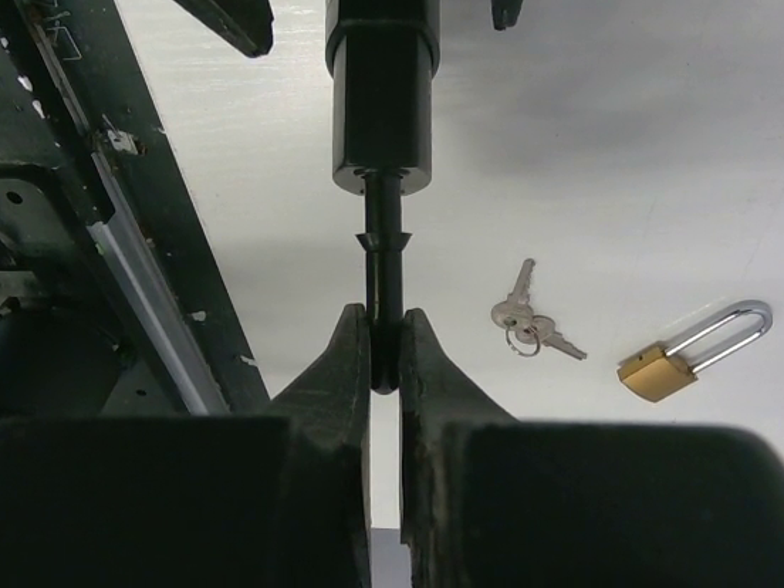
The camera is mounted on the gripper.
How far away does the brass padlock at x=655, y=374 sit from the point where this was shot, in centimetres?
The depth is 27.6 centimetres.
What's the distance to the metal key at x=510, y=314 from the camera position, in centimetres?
Approximately 26.8 centimetres.
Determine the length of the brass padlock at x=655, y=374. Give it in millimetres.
Approximately 73 millimetres.
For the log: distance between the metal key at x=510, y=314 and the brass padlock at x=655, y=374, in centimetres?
8.1 centimetres
